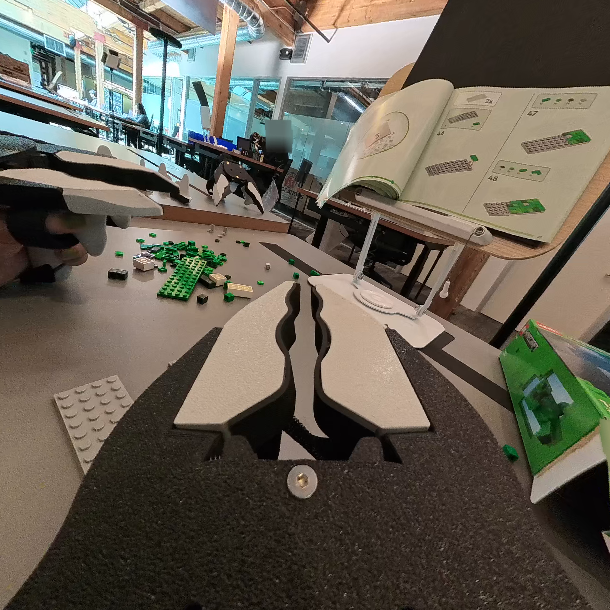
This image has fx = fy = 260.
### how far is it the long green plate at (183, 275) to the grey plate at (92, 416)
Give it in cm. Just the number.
20.5

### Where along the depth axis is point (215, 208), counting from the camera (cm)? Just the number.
62.5

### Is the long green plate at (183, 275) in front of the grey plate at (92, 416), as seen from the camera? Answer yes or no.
no

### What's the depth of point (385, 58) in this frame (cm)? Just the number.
368.3

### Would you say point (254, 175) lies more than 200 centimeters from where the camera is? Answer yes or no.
yes

